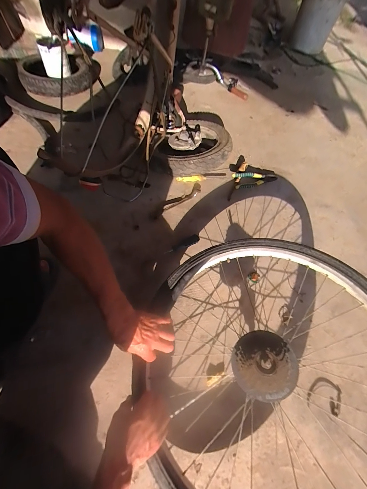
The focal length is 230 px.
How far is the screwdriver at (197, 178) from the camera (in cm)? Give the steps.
Edges: (176, 181), (226, 174)
Real size parallel to the image plane ≈ 20.3 cm
Size in pixels = sqrt((226 - 176)^2 + (181 - 174)^2) = 50 px
Depth = focal length * real size / size in pixels = 230 * 20.3 / 50 = 93.4 cm
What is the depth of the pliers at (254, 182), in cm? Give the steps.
Edges: (234, 181), (276, 176)
Real size parallel to the image plane ≈ 17.5 cm
Size in pixels = sqrt((276 - 234)^2 + (181 - 176)^2) = 42 px
Depth = focal length * real size / size in pixels = 230 * 17.5 / 42 = 95.8 cm
